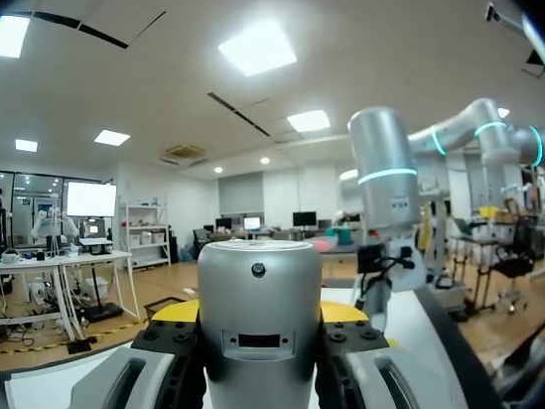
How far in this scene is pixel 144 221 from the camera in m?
4.388

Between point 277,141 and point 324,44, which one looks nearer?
point 324,44

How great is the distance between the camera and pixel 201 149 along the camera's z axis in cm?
420.3

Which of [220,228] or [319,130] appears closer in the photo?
[319,130]

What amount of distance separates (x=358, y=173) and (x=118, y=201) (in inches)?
201.85

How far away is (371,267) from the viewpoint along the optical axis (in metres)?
0.260

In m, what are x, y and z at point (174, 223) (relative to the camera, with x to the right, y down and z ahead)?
(-2.545, 0.491, 5.029)

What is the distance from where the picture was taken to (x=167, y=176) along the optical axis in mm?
5014

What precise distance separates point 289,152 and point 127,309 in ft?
13.918

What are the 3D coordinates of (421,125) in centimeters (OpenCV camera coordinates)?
(283.6, -151.9, 305.6)

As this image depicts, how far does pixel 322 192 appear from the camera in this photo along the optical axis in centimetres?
512.9

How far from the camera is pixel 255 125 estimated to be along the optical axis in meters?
3.397

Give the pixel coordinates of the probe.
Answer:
(259, 309)

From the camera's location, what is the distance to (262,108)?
288.0 cm

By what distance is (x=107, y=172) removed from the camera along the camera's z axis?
13.634 ft

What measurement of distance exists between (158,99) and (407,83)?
3279 millimetres

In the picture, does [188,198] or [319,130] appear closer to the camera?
[319,130]

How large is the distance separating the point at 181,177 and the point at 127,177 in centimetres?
154.8
